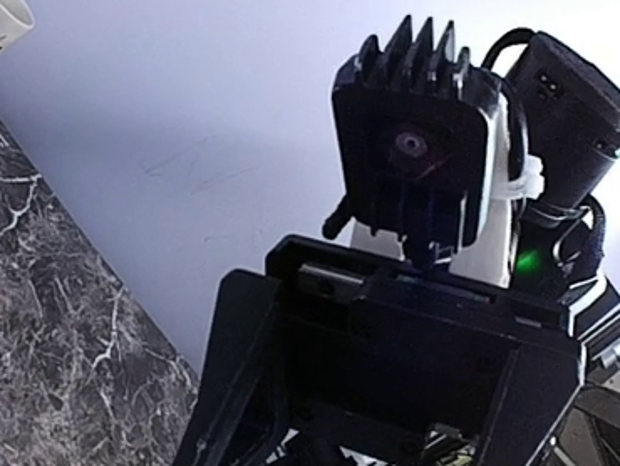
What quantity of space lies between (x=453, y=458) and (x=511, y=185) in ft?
2.874

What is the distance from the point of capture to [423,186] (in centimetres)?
13.1

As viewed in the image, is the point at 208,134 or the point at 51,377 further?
the point at 208,134

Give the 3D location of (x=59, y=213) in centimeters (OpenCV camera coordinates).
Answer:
(-29.6, -2.5, 63.9)

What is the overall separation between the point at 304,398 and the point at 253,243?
598 millimetres

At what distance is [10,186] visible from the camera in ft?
1.815

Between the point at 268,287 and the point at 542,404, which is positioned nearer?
the point at 542,404

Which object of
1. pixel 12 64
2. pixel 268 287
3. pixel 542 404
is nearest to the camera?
pixel 542 404

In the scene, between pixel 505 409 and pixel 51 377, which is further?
pixel 51 377

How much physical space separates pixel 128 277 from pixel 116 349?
213 millimetres

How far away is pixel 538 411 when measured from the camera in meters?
0.134

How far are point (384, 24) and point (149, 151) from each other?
1.159ft

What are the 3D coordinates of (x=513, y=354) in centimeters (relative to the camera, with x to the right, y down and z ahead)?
(5.5, 3.2, 14.6)

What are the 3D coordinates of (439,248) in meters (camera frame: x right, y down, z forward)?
(0.035, 0.004, 0.151)

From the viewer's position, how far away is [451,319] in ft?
0.511

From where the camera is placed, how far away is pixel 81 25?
0.682 metres

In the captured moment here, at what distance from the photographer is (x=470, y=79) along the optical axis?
112 mm

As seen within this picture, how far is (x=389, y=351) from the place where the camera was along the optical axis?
0.168m

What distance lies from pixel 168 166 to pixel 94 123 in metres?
0.116

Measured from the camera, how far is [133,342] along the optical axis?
62.1 cm

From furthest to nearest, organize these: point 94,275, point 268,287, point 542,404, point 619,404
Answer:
point 619,404 > point 94,275 > point 268,287 > point 542,404

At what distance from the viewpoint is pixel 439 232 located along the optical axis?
0.140m

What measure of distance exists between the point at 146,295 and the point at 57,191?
192mm
